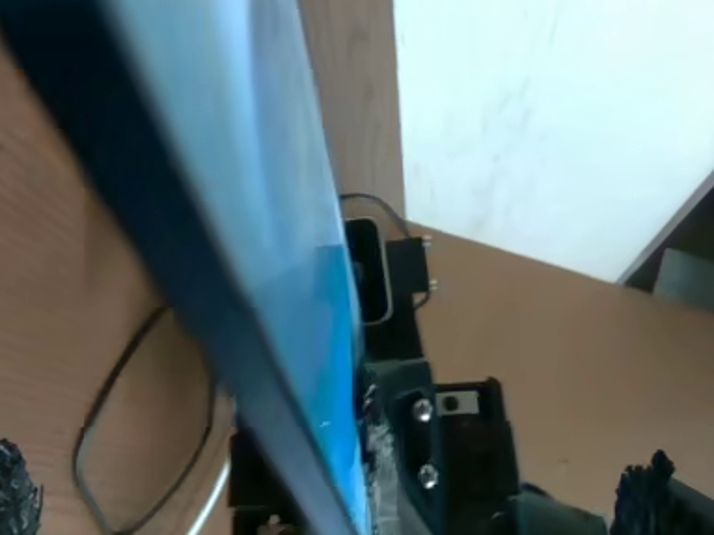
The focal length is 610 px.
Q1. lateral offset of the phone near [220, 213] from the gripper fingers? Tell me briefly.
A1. Roughly 0.9 cm left for the phone near [220, 213].

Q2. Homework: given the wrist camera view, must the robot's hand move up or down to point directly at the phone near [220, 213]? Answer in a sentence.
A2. Shift up, then it points at the phone near [220, 213].

